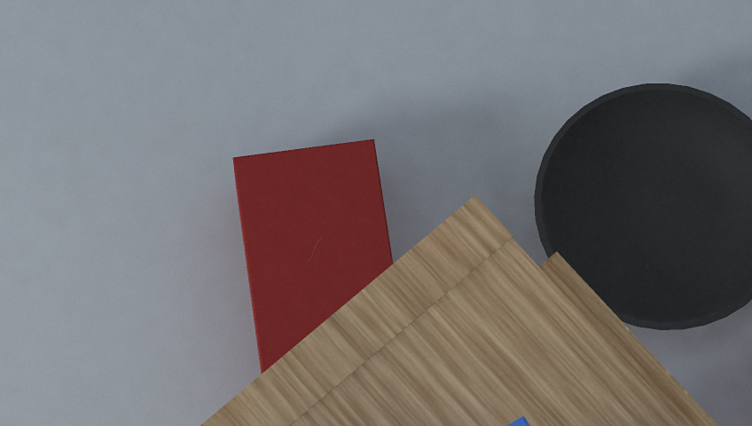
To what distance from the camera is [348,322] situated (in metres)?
0.73

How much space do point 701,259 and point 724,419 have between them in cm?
7.2

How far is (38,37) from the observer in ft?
3.92

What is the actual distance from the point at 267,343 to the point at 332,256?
48mm

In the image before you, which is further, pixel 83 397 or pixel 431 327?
pixel 83 397

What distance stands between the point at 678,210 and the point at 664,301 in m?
0.04

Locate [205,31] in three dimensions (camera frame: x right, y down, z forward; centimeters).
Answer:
(-7.8, -8.3, 119.6)

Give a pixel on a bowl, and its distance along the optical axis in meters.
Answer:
(653, 204), 1.171 meters

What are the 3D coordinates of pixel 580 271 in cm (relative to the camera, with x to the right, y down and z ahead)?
(9.0, 2.6, 115.3)

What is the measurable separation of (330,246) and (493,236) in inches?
15.23

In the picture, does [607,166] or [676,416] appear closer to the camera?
[676,416]

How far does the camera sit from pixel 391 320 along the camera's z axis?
2.404ft

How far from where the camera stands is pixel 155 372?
114.7 centimetres

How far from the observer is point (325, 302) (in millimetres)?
1116

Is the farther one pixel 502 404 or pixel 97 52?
pixel 97 52

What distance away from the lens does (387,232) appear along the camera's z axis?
1126 mm

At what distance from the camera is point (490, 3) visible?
3.945ft

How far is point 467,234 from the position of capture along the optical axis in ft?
2.43
